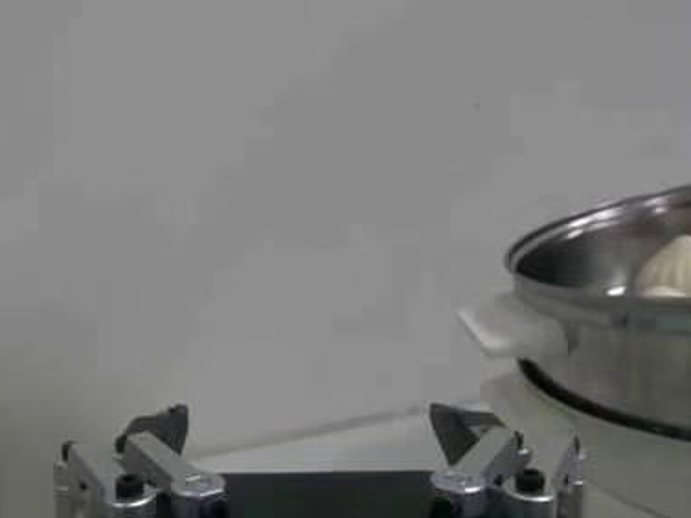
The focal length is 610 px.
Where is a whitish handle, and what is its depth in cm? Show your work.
Location: (517, 333)
Endpoints: (479, 346), (549, 316)
Size in the image = √((549 − 479)² + (346 − 316)²) = 76 px
Real size ≈ 4.3 cm
Depth = focal length × real size ÷ size in the image = 610 × 4.3 ÷ 76 = 34.5 cm
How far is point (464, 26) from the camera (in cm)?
62.2
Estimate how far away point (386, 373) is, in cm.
71.0
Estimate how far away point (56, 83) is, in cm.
68.0
